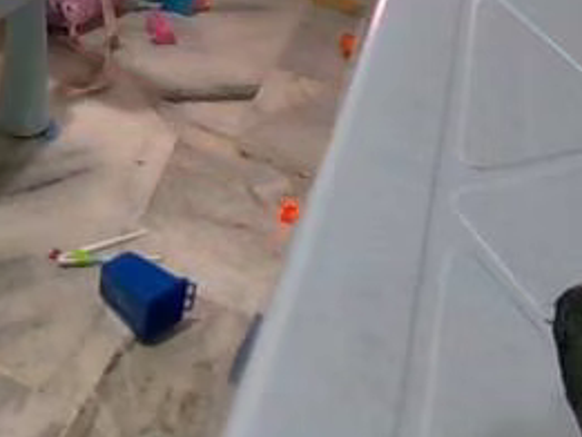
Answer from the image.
the camera and the surface at [128, 431] less than 600 mm apart? Answer yes or no.
Answer:
No.
More than 700 mm between the camera and the surface at [105, 197]? Answer yes or no.
Answer:
Yes.
What's the range from the camera to the surface at [163, 146]? (in mm)
Answer:
The camera is 1449 mm from the surface at [163, 146].
Tell me how far into the scene the surface at [482, 34] sits, measured from the camera. (in mm)
Answer:
That's 359 mm.
